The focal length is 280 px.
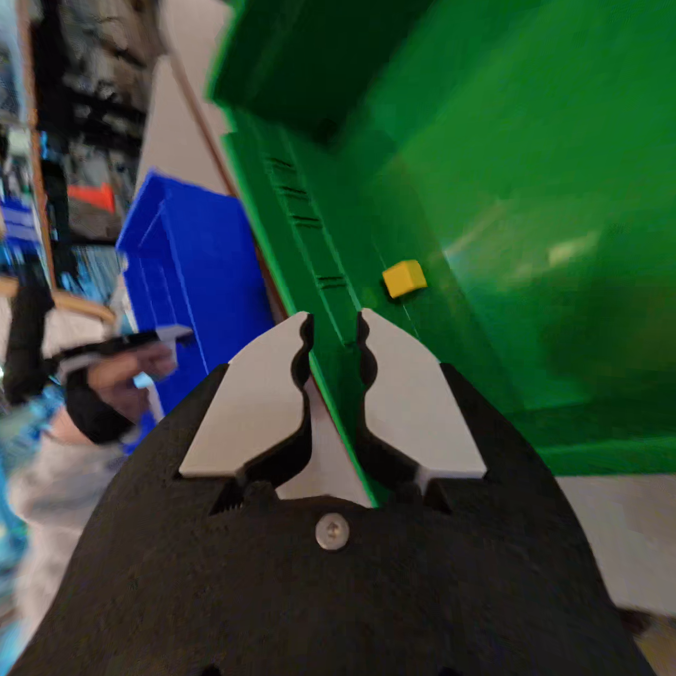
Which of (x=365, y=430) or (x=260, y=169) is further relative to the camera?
(x=260, y=169)

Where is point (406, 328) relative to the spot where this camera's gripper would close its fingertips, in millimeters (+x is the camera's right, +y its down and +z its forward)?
(54, 2, 77)

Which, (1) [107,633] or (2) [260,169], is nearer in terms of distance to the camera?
(1) [107,633]

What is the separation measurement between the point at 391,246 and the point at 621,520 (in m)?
0.227

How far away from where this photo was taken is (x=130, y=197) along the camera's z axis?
2646 mm

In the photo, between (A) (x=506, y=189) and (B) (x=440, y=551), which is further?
(A) (x=506, y=189)

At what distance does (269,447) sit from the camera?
6.8 centimetres

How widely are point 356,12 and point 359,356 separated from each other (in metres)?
0.207

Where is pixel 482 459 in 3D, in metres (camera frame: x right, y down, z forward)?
(0.033, 0.028, 0.065)

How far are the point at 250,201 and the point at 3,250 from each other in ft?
16.295

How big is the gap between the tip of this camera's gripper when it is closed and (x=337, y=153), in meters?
0.178

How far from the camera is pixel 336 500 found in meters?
0.338

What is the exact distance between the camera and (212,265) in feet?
0.992

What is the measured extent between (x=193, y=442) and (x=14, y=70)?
6.882 ft

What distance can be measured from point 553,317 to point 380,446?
0.156 meters

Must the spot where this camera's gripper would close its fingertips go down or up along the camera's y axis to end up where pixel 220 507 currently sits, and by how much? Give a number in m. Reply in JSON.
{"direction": "down", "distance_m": 0.045}

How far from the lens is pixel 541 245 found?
16.3cm

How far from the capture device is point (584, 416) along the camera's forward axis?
150 millimetres

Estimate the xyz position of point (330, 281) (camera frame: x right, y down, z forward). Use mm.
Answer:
(-5, -38, 189)

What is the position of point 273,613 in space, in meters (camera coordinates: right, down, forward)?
(-0.009, 0.040, 0.041)

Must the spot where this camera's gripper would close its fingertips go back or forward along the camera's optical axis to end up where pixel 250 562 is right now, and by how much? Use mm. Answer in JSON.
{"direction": "back", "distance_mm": 98}

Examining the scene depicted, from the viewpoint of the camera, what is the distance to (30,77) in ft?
3.675

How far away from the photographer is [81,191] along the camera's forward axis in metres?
2.608

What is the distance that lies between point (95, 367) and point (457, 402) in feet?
1.292

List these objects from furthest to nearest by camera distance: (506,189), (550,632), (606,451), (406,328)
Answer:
(406,328) > (506,189) > (606,451) > (550,632)

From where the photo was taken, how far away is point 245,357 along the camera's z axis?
9.8 centimetres

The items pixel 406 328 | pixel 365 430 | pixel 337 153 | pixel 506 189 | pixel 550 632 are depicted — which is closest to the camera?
pixel 550 632
